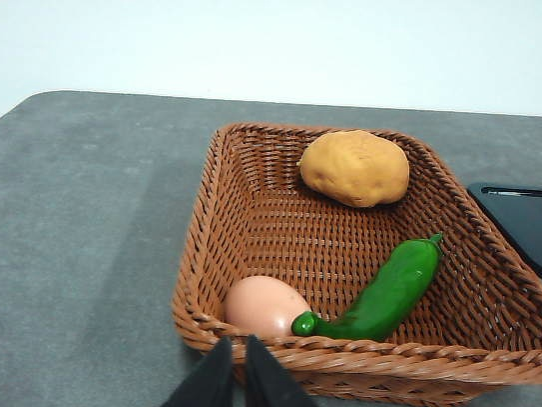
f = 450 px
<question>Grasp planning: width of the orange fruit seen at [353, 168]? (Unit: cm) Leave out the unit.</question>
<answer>6.4</answer>
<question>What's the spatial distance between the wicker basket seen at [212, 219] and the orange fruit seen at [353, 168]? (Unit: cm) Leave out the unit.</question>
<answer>14.8</answer>
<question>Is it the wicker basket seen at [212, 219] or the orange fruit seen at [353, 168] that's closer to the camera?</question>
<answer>wicker basket</answer>
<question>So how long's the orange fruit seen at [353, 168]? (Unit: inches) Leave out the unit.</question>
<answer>3.6</answer>
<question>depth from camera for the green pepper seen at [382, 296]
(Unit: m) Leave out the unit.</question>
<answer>0.270</answer>
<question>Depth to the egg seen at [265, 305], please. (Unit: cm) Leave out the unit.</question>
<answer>24.1</answer>
